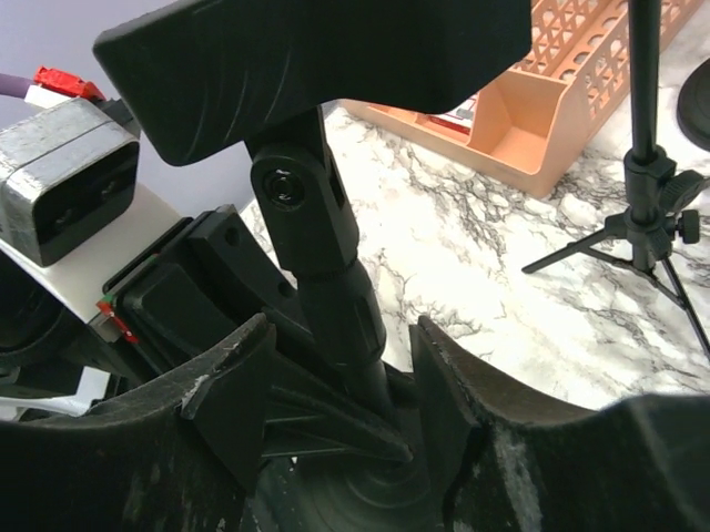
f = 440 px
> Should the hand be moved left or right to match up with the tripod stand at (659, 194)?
Right
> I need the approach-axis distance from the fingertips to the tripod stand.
About 9.2 cm
